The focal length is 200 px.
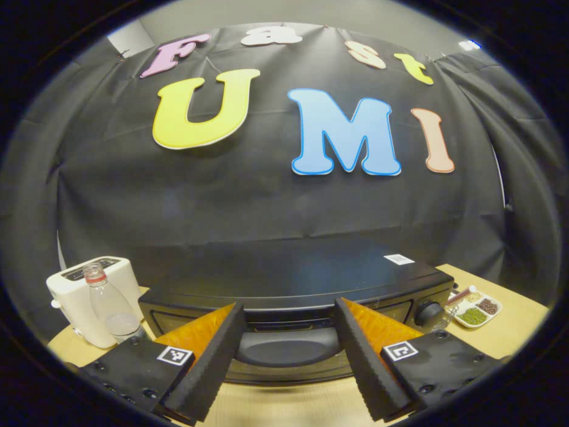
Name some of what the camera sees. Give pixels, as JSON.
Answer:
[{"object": "oven handle", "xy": [287, 348]}, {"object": "desk", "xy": [288, 410]}, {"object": "oven knob", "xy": [429, 313]}, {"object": "white toaster", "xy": [90, 297]}, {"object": "small white dish", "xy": [474, 309]}]

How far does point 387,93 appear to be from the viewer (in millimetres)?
506

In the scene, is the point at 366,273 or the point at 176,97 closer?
the point at 366,273

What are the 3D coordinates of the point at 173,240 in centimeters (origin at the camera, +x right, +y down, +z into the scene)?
(-30.3, 8.1, 46.9)

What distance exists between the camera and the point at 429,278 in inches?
6.33

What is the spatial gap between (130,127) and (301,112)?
21.31 inches

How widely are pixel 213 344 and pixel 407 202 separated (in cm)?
62.8

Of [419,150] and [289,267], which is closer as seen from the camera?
[289,267]

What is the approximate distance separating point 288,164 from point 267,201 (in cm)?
12.0

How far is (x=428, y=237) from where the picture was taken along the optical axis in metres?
0.545

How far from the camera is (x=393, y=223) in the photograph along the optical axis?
525 mm

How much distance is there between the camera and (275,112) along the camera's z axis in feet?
1.550

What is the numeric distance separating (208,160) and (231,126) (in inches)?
4.65

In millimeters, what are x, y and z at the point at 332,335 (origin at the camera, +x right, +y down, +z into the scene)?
(35, 100, 114)

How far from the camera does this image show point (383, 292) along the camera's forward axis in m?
0.152

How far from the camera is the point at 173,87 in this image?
1.428 ft

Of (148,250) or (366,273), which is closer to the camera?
(366,273)

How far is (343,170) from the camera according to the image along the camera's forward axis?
50.4 centimetres
